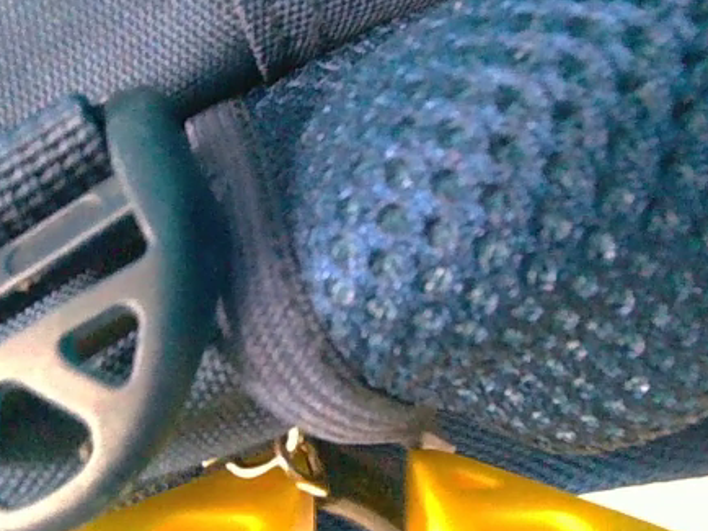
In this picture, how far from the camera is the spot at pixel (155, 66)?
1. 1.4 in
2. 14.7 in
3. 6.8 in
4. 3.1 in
4

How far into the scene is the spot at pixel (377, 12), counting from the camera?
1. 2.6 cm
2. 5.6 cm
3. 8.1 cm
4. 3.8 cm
3

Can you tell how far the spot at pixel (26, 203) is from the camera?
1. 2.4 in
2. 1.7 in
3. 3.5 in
1

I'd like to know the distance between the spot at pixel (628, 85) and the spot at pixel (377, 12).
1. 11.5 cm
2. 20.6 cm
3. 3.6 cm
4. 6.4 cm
3

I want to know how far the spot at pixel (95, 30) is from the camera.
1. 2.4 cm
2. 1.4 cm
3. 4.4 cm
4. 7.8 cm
4

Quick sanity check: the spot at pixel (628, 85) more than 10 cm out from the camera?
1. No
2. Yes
1

